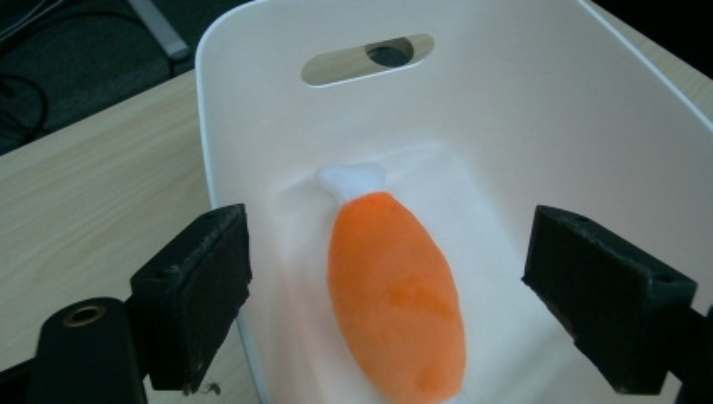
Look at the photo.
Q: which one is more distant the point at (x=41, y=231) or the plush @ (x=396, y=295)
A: the point at (x=41, y=231)
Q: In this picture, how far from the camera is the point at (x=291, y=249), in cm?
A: about 26.4 centimeters
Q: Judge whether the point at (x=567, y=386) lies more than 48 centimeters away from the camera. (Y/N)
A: N
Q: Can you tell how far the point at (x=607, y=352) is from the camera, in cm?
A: about 7.3 centimeters
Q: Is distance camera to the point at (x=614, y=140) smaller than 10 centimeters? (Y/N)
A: N
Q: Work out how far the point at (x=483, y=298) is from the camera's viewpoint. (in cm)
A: about 25.6 centimeters
